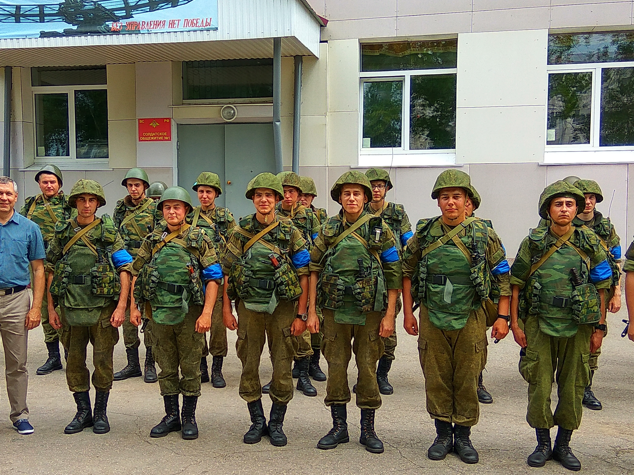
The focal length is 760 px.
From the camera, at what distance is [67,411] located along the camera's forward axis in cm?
596

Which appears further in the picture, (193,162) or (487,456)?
(193,162)

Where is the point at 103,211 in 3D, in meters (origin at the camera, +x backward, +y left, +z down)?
(-13.54, 3.89, -0.48)

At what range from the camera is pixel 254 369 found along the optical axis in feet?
17.3

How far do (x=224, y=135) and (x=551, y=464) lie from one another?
362 inches

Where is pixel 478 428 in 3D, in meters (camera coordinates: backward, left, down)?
(-5.69, -1.19, 1.42)

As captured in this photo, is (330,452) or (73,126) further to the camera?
(73,126)

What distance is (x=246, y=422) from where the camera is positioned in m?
5.76

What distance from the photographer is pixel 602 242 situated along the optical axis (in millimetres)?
5292

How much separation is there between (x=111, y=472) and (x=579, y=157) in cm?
973

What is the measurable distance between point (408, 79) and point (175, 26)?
4007mm

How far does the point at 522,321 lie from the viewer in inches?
198

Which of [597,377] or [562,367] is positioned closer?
[562,367]

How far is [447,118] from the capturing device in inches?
497

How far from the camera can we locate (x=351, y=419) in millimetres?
5933

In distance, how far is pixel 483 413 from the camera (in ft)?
20.1

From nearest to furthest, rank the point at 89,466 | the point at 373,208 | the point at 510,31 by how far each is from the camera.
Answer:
the point at 89,466 < the point at 373,208 < the point at 510,31

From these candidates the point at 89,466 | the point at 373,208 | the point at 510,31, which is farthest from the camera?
the point at 510,31

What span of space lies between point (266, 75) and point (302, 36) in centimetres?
165

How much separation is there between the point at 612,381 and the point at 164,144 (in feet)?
27.5

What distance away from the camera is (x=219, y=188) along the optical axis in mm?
6567

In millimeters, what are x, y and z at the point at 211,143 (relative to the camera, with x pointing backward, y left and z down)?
(-13027, 1837, -1616)

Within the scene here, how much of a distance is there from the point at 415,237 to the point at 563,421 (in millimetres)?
1468
